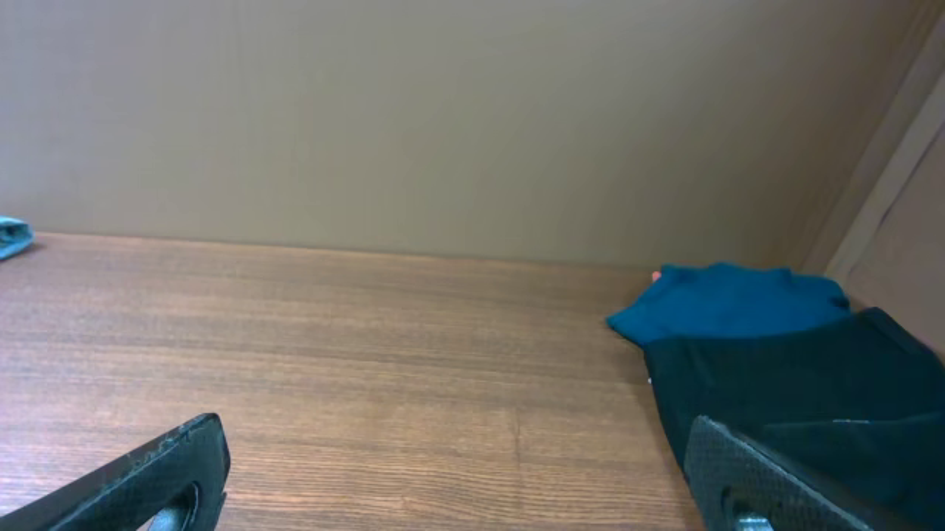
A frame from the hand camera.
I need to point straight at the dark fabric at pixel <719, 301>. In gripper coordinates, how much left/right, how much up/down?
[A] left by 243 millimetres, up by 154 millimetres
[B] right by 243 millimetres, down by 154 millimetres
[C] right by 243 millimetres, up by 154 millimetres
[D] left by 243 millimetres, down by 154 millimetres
[B]
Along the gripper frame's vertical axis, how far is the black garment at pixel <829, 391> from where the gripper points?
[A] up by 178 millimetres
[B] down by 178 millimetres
[B]
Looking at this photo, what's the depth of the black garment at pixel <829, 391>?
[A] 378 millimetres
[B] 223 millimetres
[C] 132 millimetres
[A]
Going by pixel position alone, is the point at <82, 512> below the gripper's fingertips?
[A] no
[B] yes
[B]
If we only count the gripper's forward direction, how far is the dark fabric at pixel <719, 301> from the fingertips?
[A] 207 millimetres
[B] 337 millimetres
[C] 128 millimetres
[B]
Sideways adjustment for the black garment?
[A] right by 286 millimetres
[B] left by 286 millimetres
[A]
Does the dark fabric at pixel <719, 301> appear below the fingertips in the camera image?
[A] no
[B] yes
[A]
